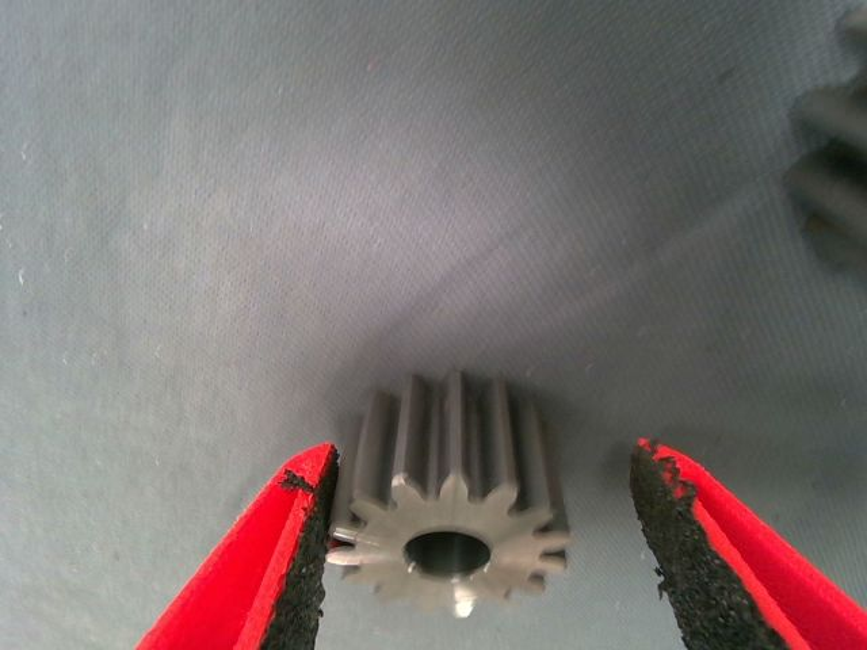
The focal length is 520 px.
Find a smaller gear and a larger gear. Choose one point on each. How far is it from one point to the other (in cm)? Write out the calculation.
Smaller gear: pixel (455, 522), depth ~ 7.8 cm
Larger gear: pixel (837, 171), depth ~ 7.2 cm
Gap across the image ~ 7.4 cm
Depth gap = 7.8 - 7.2 = 0.6 cm
Straight-line distance = sqrt(gap across the image**2 + depth gap**2) = sqrt(7.4**2 + 0.6**2) = 7.4 cm
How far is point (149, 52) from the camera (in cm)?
6.9
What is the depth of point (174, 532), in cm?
12.5
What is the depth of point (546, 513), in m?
0.077
